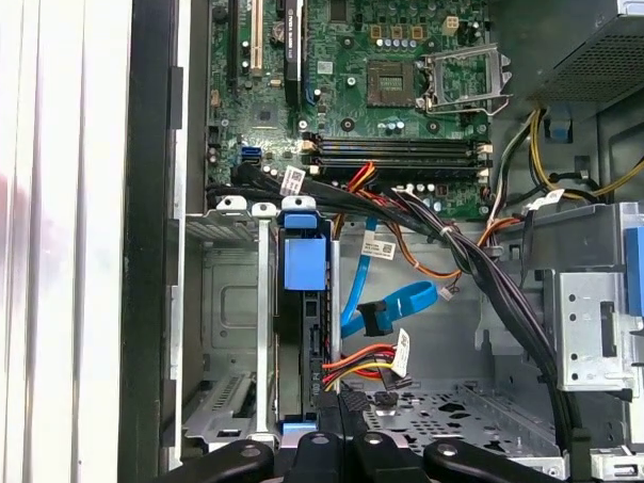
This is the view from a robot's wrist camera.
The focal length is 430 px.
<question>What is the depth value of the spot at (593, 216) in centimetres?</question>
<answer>24.4 centimetres</answer>
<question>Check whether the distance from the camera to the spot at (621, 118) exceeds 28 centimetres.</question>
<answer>Yes</answer>
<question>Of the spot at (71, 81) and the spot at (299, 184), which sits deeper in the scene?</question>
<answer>The spot at (71, 81)</answer>
